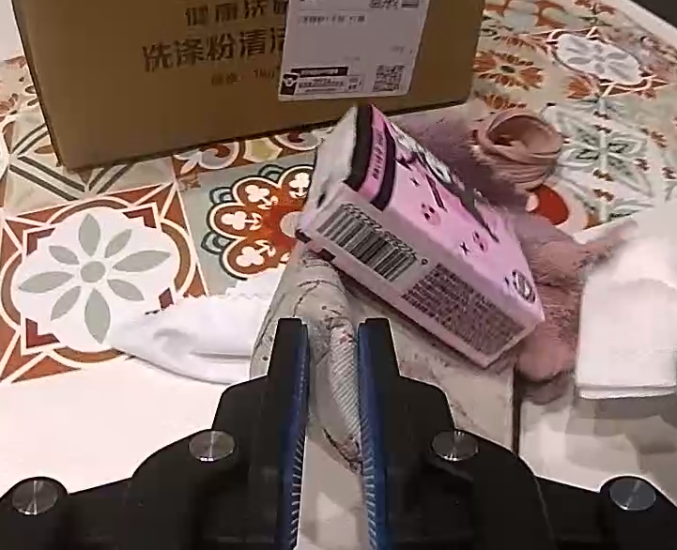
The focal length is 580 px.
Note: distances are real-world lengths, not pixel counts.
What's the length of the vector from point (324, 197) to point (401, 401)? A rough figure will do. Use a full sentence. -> The 3D distance between point (324, 197) and point (401, 401) comes to 5 cm.
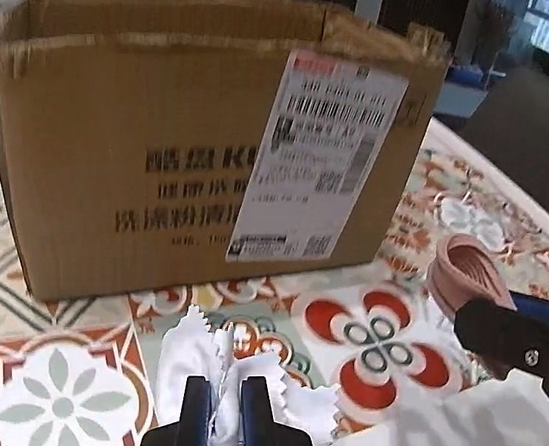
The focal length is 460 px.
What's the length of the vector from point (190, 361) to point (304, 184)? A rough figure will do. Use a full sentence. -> The 3D distance between point (190, 361) and point (304, 184) comes to 14 cm.
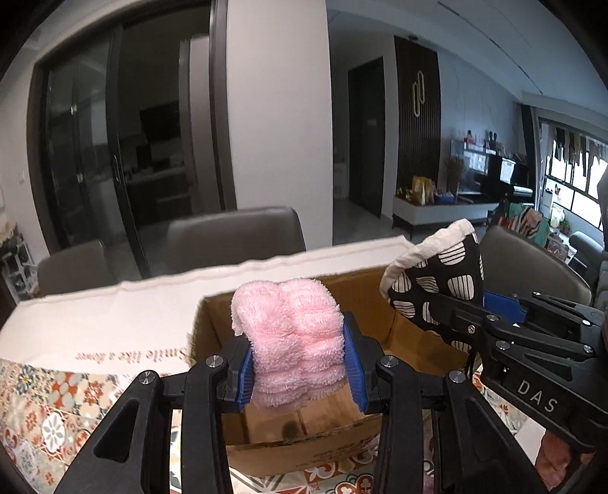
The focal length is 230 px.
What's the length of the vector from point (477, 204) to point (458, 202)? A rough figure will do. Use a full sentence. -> The 3D distance between point (477, 204) and point (458, 202) comes to 39 cm.
